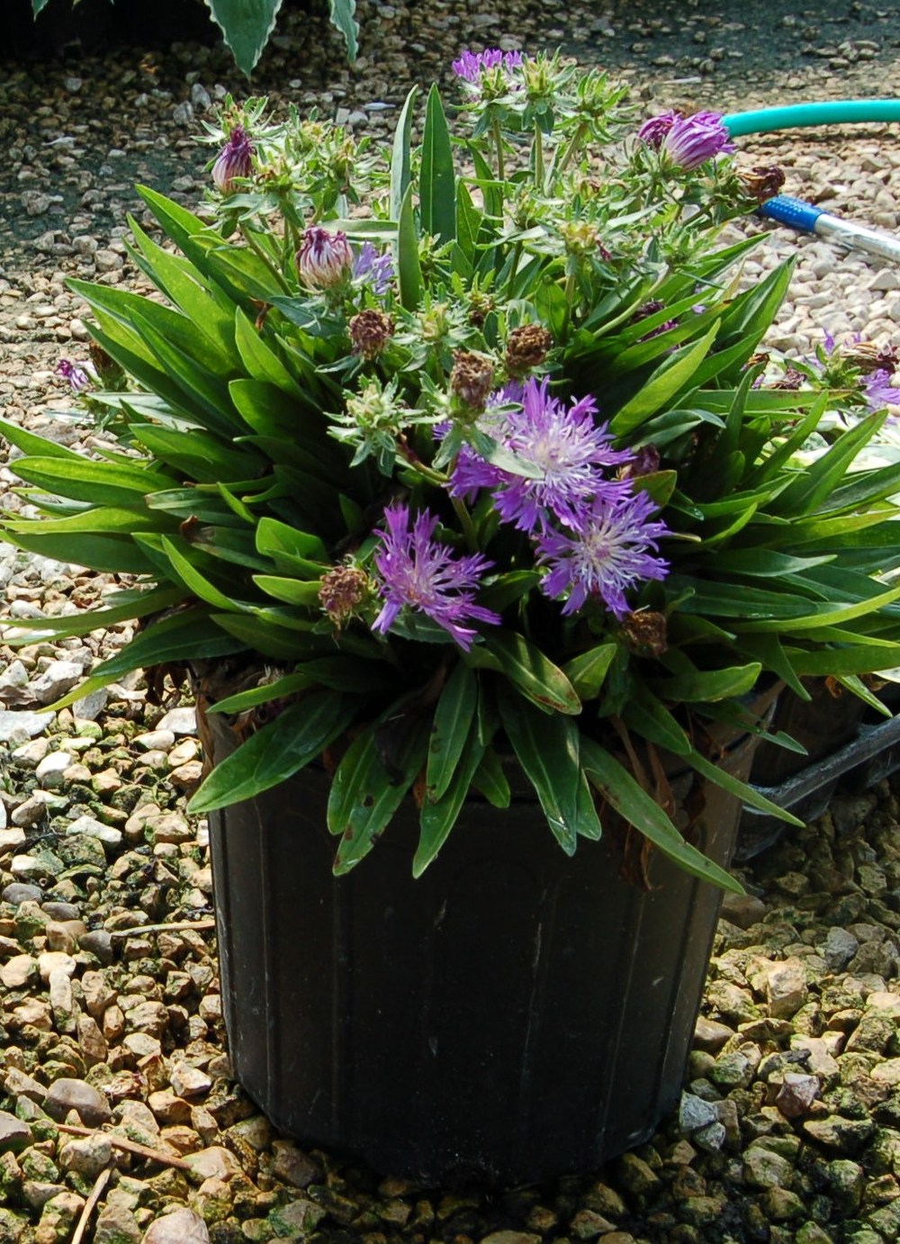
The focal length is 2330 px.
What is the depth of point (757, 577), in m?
0.998
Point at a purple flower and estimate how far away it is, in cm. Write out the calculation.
Location: (548, 452)
Edge pixels: (457, 494), (604, 424)
Span in pixels = √((604 - 457)² + (494 - 424)²) = 163 px
Real span ≈ 6.2 cm
Distance = focal length · real span / span in pixels = 2330 · 6.2 / 163 = 88.6 cm
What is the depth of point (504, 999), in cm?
103.0
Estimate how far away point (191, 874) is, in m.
1.317
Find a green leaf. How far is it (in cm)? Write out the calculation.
Location: (159, 650)
Edge pixels: (52, 704), (217, 627)
Span in pixels = √((217 - 52)² + (704 - 627)²) = 182 px
Real span ≈ 7.8 cm
Distance = focal length · real span / span in pixels = 2330 · 7.8 / 182 = 99.9 cm
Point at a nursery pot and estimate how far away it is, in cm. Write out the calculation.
Location: (462, 983)
Edge pixels: (222, 960), (697, 1005)
Span in pixels = √((697 - 222)² + (1005 - 960)²) = 477 px
Real span ≈ 21.4 cm
Distance = focal length · real span / span in pixels = 2330 · 21.4 / 477 = 104.5 cm
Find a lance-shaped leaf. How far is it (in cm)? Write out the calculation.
Location: (276, 751)
Edge pixels: (191, 811), (352, 700)
Span in pixels = √((352 - 191)² + (811 - 700)²) = 196 px
Real span ≈ 8.1 cm
Distance = focal length · real span / span in pixels = 2330 · 8.1 / 196 = 96.3 cm
